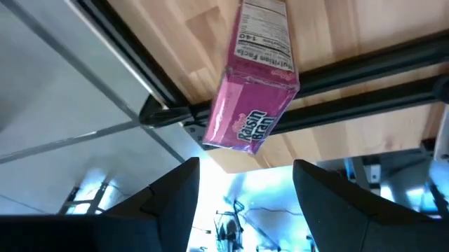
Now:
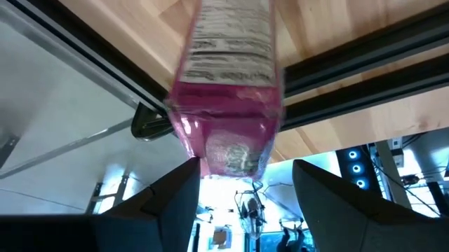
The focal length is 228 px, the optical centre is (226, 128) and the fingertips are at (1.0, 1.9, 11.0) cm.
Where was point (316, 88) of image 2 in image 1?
[302, 98]
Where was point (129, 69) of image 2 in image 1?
[150, 63]
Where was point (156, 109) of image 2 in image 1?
[165, 101]
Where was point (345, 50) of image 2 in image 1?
[328, 68]
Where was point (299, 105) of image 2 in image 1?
[288, 113]
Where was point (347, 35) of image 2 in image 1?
[329, 58]
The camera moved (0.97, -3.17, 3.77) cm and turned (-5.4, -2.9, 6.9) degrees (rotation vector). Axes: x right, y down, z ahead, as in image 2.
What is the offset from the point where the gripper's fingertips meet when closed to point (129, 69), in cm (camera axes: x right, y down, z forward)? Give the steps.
Match in image 1: (150, 63)
Lens distortion: small
Without the rotation = (150, 63) rotated by (5.4, 2.9, -6.9) degrees = (152, 50)
Disparity in x = 152 - 129 = 23 px
Pixels from centre = 152 - 226 = -74 px
Depth = (focal length · move right - pixels from centre · move ahead) / disparity = (228 · 0.97 - (-74) · 3.77) / 23 = (221.16 - (-278.98)) / 23 = 500.14 / 23 = 21.7 cm
Right of the camera = (x - centre x) · depth / focal length = (129 - 226) · 21.7 / 228 = -9.2 cm
Down from the camera = (y - centre y) · depth / focal length = (69 - 128) · 21.7 / 228 = -5.6 cm
Offset = (right, down, depth) - fingertips = (-9.2, -5.6, 21.7) - (1.0, 1.9, 11.0) = (-10.2, -7.5, 10.7) cm
Would the fingertips close on that exact spot? no
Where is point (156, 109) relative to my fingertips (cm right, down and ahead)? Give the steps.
Match in image 1: (165, 101)
Lens distortion: small
Without the rotation = (165, 101) rotated by (5.4, 2.9, -6.9) degrees = (172, 86)
Disparity in y = 86 - 109 = -23 px
Pixels from centre = 86 - 128 = -42 px
Depth = (focal length · move down - pixels from centre · move ahead) / disparity = (228 · (-3.17) - (-42) · 3.77) / (-23) = (-722.76 - (-158.34)) / (-23) = -564.42 / (-23) = 24.5 cm
Right of the camera = (x - centre x) · depth / focal length = (156 - 226) · 24.5 / 228 = -7.5 cm
Down from the camera = (y - centre y) · depth / focal length = (109 - 128) · 24.5 / 228 = -2.0 cm
Offset = (right, down, depth) - fingertips = (-7.5, -2.0, 24.5) - (1.0, 1.9, 11.0) = (-8.5, -3.9, 13.5) cm
Would the fingertips close on that exact spot? no
